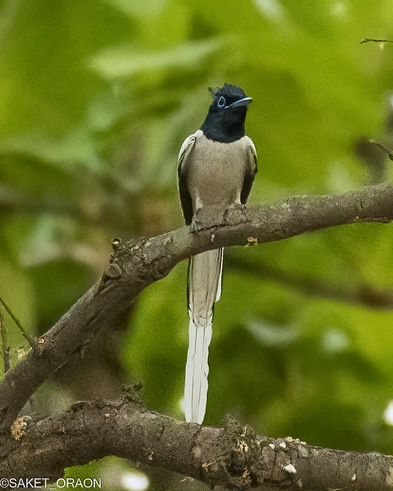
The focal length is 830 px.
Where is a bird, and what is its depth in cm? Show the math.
Pixel: (202, 196)
Endpoints: (188, 419), (226, 83)
Span in pixels = sqrt((226 - 188)**2 + (419 - 83)**2) = 338 px
Physical span ~ 23.0 cm
Depth = focal length * physical span / span in pixels = 830 * 23.0 / 338 = 56.5 cm
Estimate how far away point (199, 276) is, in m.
0.543
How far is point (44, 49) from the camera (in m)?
0.592
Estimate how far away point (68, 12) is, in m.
0.594
